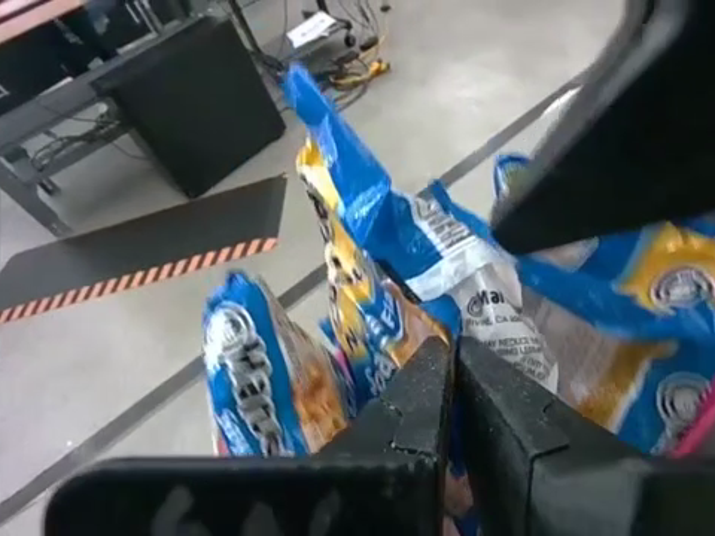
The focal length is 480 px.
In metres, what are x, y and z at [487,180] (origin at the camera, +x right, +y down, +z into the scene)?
(0.455, -0.303, 1.645)

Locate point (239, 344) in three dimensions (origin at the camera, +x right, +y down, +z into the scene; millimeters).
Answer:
(-30, 20, 128)

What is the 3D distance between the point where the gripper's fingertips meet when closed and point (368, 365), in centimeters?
3.1

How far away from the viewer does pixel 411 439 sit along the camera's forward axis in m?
0.061

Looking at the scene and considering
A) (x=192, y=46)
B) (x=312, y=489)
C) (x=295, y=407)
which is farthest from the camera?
(x=192, y=46)

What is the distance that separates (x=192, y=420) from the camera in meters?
1.438

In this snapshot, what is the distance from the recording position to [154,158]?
7.269 ft

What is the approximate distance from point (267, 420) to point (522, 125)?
1883mm

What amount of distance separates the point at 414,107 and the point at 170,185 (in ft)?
4.154

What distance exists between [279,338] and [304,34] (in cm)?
297.4

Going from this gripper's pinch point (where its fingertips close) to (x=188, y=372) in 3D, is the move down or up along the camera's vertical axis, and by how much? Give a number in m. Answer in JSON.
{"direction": "down", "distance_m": 0.311}

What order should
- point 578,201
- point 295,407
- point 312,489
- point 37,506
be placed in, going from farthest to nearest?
point 37,506
point 295,407
point 578,201
point 312,489

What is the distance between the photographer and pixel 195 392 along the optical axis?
4.960ft

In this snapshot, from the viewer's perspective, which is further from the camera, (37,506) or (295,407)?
(37,506)

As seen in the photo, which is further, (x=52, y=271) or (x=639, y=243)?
(x=52, y=271)

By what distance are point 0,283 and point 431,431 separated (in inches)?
113.26

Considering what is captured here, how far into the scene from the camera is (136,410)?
1.549m

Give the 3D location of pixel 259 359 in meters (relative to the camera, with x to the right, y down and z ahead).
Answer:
(-0.025, 0.024, 0.127)

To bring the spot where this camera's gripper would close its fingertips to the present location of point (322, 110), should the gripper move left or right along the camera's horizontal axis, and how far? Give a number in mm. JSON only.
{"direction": "left", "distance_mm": 31}

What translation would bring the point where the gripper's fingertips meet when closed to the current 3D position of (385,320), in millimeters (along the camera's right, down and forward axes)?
(-14, -6, 17)

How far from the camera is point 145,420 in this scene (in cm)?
150.7

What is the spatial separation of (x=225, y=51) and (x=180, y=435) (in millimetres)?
1548

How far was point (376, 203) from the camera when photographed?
11.4cm

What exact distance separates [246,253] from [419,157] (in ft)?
2.523

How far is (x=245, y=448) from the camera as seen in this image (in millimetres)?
123

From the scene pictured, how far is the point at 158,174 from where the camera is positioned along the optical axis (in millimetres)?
2635

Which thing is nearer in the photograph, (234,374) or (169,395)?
(234,374)
